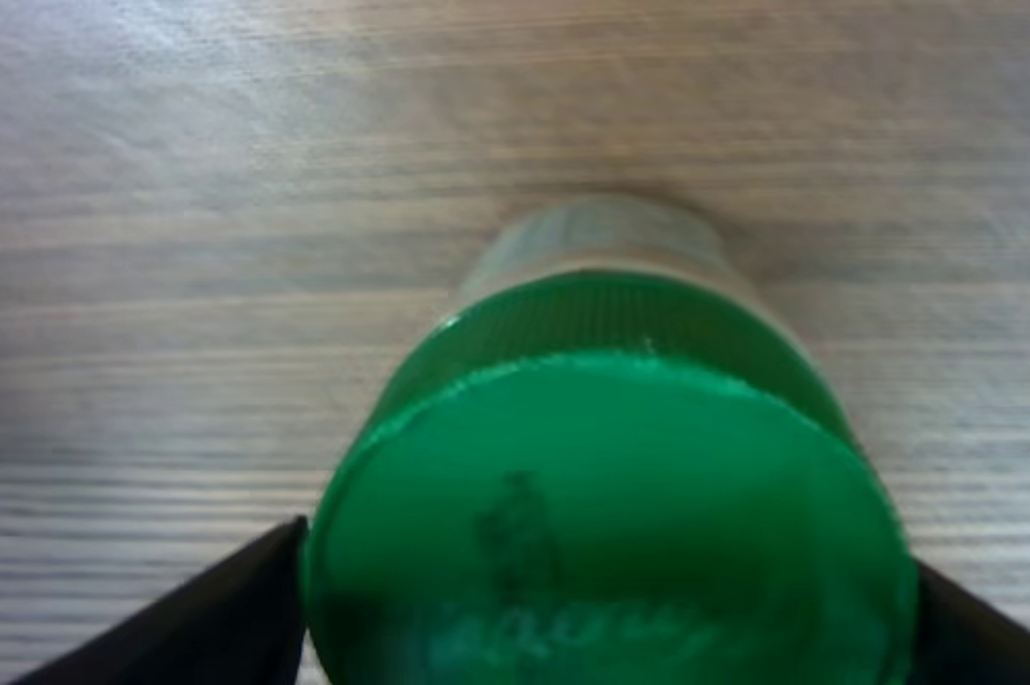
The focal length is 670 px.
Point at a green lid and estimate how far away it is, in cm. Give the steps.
Location: (605, 520)
Opposite edges: (333, 478), (874, 478)
Size in the image = 874 - 333 = 541 px
Actual size ≈ 5.6 cm
Distance from the camera = focal length × actual size / size in the image = 670 × 5.6 / 541 = 6.9 cm
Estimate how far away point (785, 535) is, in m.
0.070
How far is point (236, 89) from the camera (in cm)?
13.6
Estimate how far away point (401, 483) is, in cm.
7.0
